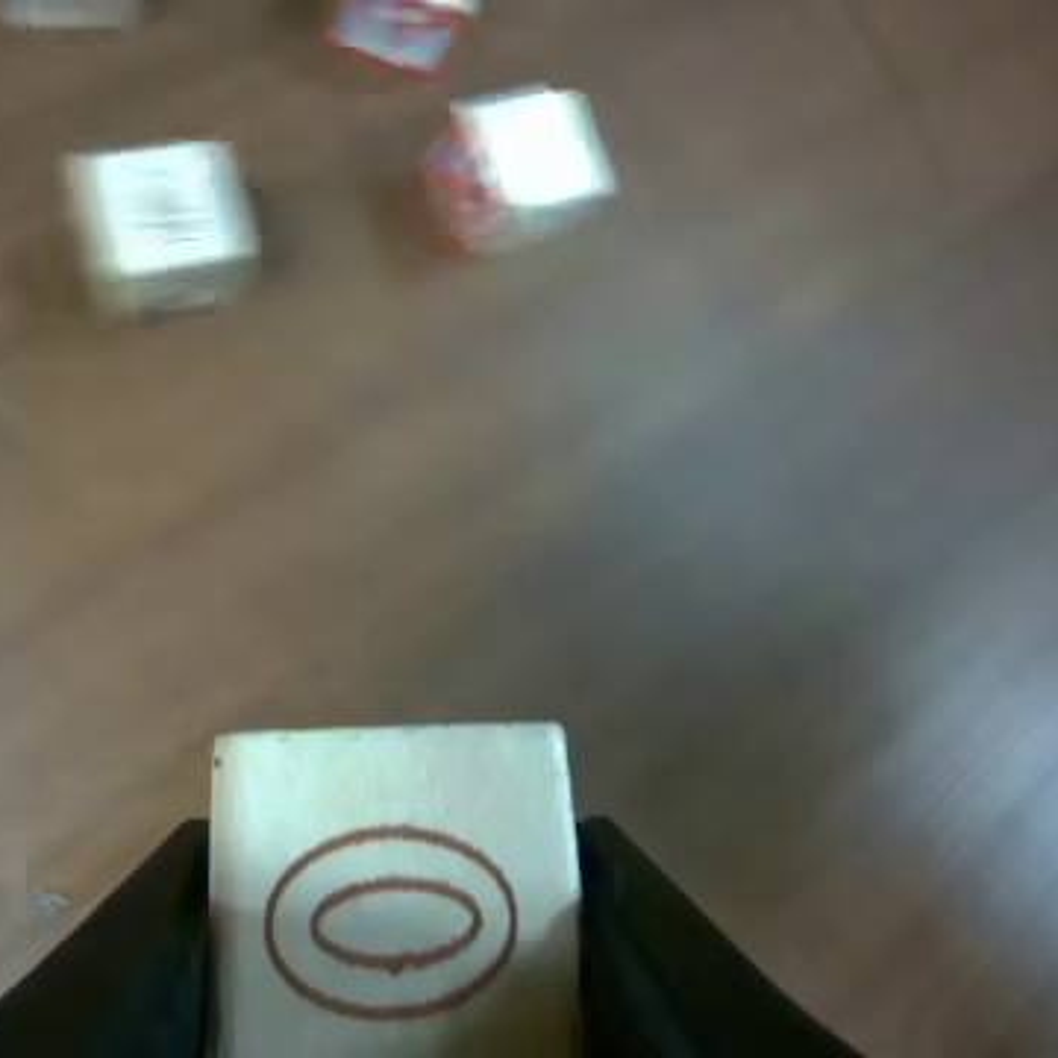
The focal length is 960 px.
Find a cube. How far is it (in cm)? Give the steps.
Location: (515, 171)
Edge pixels: (431, 195), (597, 135)
Span in pixels = sqrt((597 - 431)^2 + (195 - 135)^2) = 177 px
Physical span ≈ 4.8 cm
Distance from the camera = focal length * physical span / span in pixels = 960 * 4.8 / 177 = 26.0 cm
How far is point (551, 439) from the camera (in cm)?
26.7
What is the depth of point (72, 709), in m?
0.224
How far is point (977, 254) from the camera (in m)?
0.318
